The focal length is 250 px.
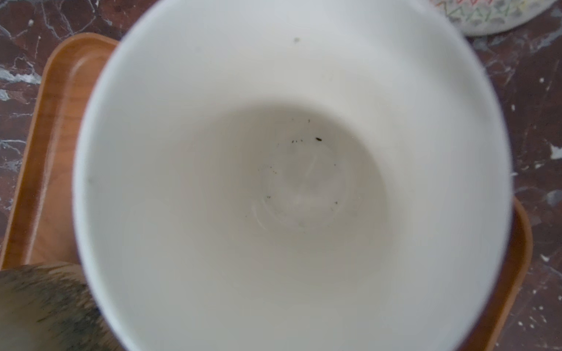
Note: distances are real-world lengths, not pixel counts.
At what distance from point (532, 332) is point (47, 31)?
1.204ft

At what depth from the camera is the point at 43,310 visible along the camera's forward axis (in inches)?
4.98

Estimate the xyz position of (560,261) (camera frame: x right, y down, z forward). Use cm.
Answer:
(15.3, 4.4, 13.3)

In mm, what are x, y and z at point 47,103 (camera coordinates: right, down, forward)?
(-162, -48, 176)

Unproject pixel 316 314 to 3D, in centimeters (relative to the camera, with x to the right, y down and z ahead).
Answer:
(1.1, 3.9, 7.6)

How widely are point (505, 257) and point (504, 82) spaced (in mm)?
89

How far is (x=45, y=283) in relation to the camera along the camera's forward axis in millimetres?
137

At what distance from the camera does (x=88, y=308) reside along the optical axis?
5.50 inches

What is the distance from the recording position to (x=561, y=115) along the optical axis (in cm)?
12.7

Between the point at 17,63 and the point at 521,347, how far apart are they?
1.257 ft

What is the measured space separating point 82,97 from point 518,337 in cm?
31.1

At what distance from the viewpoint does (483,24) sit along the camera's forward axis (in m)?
0.12

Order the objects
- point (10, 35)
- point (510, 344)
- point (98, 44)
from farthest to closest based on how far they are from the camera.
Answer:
1. point (10, 35)
2. point (98, 44)
3. point (510, 344)

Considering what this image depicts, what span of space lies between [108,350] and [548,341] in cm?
24.1

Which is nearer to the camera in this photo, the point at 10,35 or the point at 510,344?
the point at 510,344

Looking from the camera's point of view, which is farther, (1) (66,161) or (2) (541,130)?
(1) (66,161)

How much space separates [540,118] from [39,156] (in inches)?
12.59

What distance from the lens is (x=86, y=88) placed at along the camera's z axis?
0.586 feet

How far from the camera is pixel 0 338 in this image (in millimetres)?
113

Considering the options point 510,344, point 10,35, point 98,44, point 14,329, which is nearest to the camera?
point 14,329

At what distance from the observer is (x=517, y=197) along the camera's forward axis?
0.13 m

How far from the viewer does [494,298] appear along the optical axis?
0.436 feet

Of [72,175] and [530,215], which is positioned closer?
[530,215]
